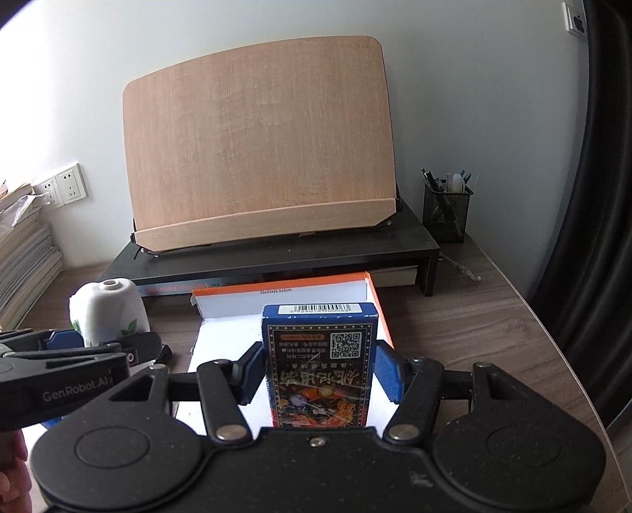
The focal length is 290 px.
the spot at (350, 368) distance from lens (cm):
13.2
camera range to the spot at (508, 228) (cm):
56.3
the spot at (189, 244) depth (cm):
38.2
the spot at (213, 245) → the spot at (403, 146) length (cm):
35.8
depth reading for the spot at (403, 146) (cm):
46.9
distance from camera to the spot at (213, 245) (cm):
39.6
